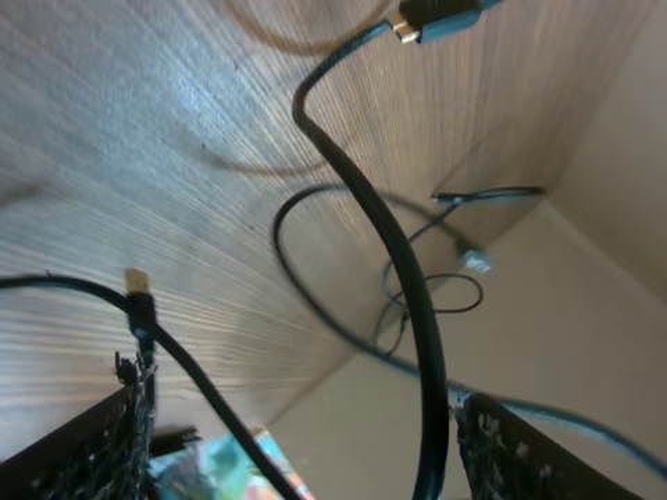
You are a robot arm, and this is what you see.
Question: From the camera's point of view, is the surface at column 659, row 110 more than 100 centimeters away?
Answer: No

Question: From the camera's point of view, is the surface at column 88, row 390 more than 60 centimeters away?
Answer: No

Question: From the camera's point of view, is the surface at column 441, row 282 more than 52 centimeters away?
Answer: Yes

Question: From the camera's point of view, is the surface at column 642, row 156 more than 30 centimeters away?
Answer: Yes

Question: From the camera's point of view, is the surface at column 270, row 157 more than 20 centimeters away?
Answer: Yes

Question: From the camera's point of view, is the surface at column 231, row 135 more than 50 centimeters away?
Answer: No

